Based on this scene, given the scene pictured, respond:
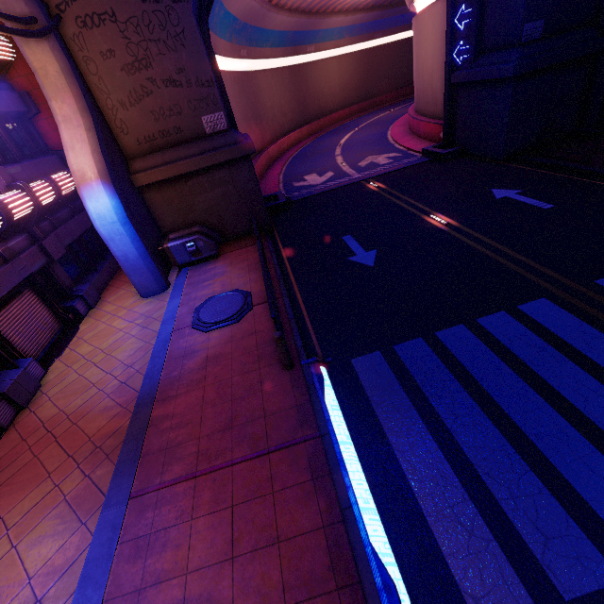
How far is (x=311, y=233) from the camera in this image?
546 inches

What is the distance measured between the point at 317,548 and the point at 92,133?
13.0m

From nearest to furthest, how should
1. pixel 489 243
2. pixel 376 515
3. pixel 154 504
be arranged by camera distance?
pixel 376 515 < pixel 154 504 < pixel 489 243

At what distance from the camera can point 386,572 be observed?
3920 mm

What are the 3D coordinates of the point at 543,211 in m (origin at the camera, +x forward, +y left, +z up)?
(10.65, -8.50, 3.18)

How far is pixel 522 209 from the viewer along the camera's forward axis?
11.1 meters

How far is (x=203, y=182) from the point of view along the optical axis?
13391 mm

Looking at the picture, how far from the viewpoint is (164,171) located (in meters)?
12.6

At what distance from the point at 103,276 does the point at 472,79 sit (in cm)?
2064

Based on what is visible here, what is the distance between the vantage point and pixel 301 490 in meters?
4.96

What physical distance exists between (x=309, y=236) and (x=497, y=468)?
429 inches

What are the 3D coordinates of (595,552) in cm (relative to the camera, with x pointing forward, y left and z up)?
(377, -367, -313)

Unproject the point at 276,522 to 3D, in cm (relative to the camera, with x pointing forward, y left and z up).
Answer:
(467, 39, -341)

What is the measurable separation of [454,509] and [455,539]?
0.38m

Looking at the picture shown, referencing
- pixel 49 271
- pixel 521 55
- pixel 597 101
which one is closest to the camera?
pixel 49 271

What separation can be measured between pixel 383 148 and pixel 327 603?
88.0 feet

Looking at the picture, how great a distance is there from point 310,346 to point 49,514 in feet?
20.0

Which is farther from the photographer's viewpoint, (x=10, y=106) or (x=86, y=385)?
(x=10, y=106)

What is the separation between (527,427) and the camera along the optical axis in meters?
5.11

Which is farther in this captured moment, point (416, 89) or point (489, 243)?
point (416, 89)

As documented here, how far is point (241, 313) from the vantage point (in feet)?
31.0

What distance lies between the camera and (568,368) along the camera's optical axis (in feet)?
19.0

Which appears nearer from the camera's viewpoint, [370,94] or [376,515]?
[376,515]
